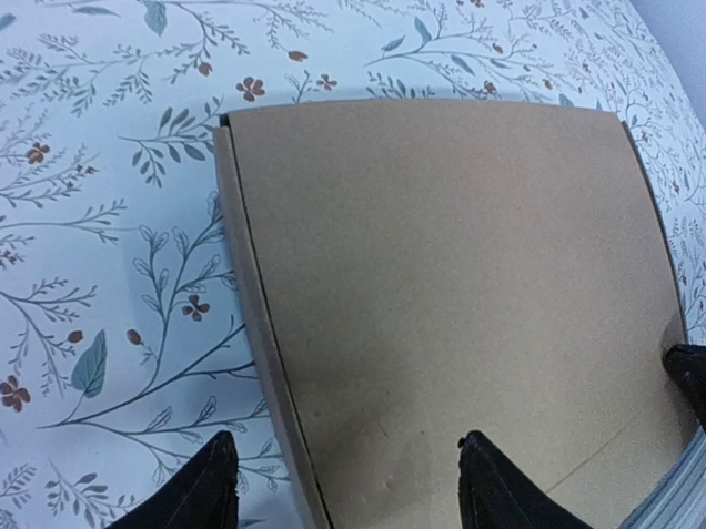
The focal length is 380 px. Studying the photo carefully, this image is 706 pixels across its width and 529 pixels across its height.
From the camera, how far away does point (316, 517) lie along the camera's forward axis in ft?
0.344

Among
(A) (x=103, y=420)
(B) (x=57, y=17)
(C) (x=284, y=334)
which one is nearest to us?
(C) (x=284, y=334)

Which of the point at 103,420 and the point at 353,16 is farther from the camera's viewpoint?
the point at 353,16

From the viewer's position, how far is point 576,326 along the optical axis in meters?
0.151

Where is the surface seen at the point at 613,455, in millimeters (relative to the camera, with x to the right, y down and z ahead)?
(135, 99, 147)

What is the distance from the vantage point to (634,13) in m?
0.442

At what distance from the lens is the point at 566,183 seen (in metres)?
0.168

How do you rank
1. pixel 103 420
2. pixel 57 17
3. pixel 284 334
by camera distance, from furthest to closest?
pixel 57 17
pixel 103 420
pixel 284 334

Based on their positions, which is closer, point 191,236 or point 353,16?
point 191,236

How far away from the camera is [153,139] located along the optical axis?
172 mm

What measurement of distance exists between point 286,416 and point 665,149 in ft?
1.650

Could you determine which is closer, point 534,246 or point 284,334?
point 284,334

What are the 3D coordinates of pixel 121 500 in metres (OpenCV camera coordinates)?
(-0.110, 0.114, 0.133)

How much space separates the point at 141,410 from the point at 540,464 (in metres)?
0.178

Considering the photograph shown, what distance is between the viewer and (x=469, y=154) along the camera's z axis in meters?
0.153

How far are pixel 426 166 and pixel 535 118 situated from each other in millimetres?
81

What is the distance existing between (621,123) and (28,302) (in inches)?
14.40

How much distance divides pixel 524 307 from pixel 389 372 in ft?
0.212

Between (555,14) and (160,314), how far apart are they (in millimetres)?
471

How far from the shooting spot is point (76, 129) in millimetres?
159

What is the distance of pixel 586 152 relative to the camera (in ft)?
0.589

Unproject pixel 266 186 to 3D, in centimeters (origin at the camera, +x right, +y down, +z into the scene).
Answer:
(-2.9, -2.6, 12.5)

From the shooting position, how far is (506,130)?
0.536ft
